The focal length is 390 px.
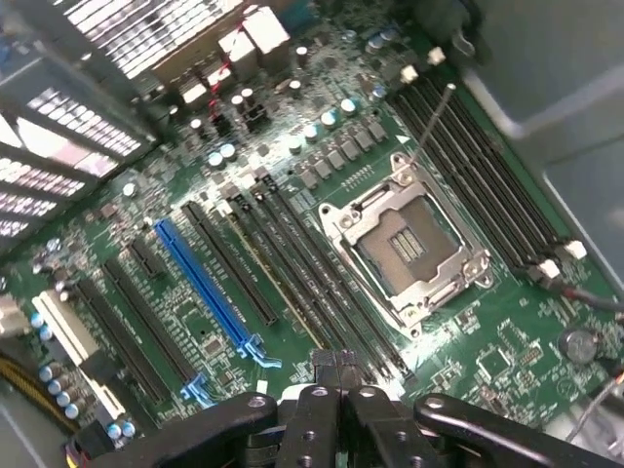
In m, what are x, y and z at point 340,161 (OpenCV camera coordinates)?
(0.018, -0.048, 0.237)

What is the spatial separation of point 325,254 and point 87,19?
0.536 feet

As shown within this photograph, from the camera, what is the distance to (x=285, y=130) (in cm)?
24.4

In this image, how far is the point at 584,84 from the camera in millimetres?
177

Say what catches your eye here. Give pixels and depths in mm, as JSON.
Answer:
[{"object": "socket", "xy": [405, 245], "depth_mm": 240}, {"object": "motherboard", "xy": [176, 323], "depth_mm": 239}]

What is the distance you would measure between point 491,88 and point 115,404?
29.6cm

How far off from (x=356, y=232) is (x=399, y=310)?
5.4 centimetres

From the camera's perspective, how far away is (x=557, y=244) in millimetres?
232

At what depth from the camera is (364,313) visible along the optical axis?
23.5 cm

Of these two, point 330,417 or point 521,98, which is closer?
point 330,417

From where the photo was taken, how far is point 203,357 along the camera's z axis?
239mm

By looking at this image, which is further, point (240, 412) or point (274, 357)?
point (274, 357)

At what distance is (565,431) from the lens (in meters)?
0.242

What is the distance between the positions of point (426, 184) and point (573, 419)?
0.177m

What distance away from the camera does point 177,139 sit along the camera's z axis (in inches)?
9.59

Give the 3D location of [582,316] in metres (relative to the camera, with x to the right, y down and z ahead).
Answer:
(0.173, 0.049, 0.242)

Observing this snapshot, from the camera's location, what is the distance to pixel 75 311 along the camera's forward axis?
0.237 metres

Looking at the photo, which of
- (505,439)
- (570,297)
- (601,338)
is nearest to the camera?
(505,439)
